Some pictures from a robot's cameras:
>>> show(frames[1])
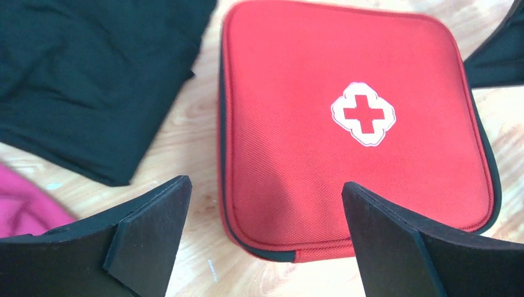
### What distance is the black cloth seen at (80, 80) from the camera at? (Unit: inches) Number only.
10.4

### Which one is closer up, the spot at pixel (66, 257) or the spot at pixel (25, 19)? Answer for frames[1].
spot at pixel (66, 257)

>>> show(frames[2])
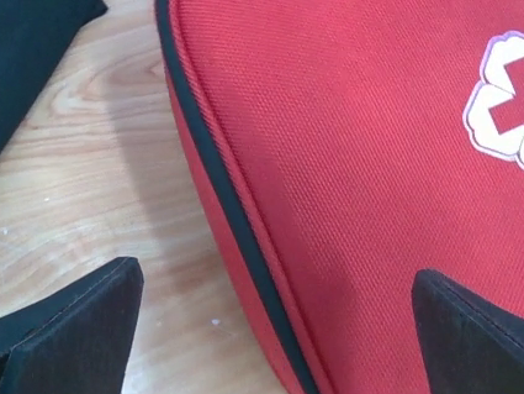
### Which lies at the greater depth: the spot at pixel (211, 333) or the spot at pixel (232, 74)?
spot at pixel (211, 333)

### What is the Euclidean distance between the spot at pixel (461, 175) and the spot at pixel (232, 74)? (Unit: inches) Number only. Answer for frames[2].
3.7

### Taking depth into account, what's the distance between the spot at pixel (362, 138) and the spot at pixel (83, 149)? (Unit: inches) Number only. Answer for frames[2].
6.1

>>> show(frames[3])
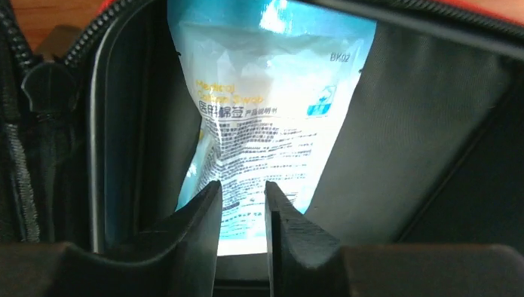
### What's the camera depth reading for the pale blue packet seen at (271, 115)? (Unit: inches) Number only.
6.3

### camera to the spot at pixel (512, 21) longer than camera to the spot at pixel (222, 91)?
nope

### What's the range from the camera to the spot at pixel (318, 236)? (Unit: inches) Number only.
3.3

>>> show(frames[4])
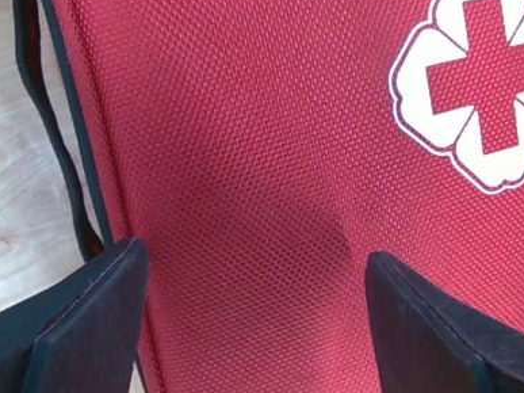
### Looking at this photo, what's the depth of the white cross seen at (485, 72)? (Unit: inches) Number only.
6.4

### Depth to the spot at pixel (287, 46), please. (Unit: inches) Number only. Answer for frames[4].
5.8

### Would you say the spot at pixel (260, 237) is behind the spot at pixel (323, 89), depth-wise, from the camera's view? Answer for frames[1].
nope

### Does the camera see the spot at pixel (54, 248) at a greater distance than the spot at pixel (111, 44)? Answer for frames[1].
nope

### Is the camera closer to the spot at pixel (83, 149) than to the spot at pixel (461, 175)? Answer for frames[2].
nope

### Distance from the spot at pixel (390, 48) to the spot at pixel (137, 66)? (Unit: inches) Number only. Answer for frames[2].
5.7

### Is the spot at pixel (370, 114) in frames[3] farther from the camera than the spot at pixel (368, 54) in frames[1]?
nope

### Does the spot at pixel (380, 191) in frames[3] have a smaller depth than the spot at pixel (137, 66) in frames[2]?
yep

